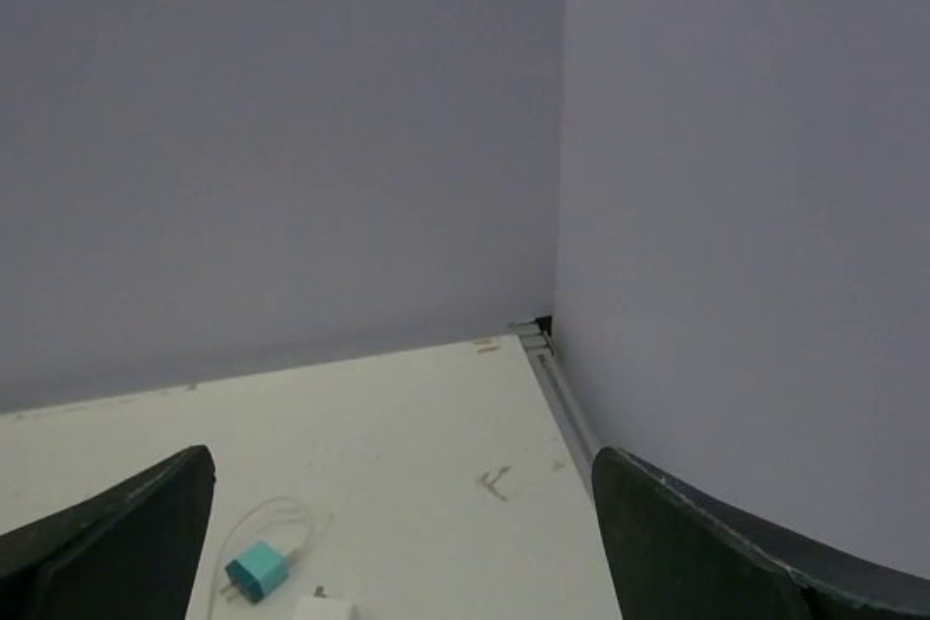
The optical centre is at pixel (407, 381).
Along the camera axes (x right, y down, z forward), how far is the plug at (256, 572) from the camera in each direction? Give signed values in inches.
-5.5, 6.9, 24.0

